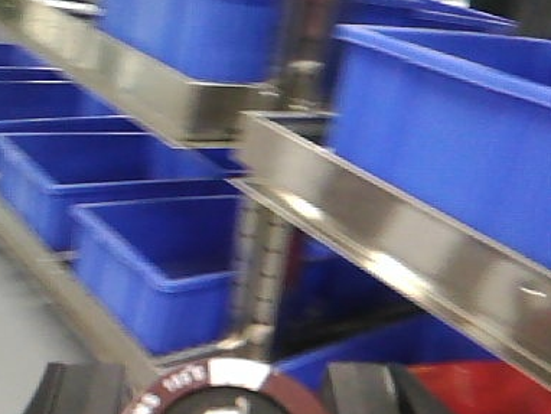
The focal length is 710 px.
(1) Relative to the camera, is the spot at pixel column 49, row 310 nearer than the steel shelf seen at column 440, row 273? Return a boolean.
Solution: false
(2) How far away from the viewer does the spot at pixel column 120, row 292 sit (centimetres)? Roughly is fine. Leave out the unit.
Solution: 135
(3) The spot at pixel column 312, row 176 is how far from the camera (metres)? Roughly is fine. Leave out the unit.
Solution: 0.87
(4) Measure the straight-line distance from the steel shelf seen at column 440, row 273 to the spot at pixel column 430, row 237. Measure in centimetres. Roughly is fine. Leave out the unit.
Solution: 4
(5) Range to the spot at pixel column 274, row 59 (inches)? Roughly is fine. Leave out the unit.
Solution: 41
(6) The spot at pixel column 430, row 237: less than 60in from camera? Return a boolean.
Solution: true
